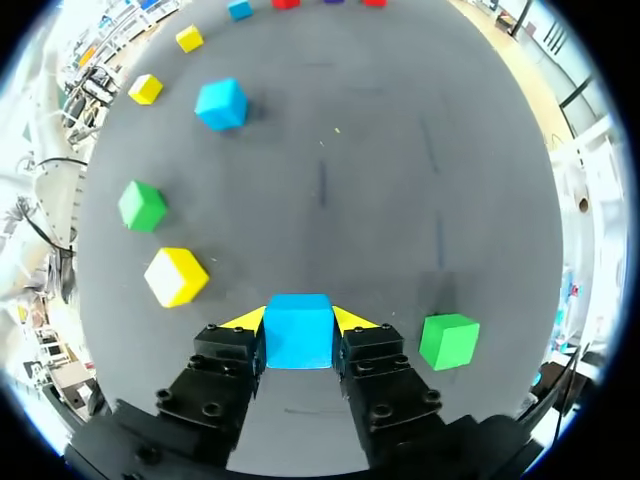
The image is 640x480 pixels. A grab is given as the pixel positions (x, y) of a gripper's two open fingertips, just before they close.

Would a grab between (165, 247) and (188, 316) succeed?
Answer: Yes

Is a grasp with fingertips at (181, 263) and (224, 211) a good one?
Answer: No

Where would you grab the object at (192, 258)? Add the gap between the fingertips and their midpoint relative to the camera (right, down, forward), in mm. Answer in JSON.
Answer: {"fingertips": [[171, 233], [220, 297]], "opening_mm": 67, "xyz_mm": [-84, 23, 140]}

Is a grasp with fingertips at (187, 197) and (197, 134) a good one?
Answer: No

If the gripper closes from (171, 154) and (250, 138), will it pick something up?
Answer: No

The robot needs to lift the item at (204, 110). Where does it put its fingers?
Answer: [[190, 120], [272, 97]]

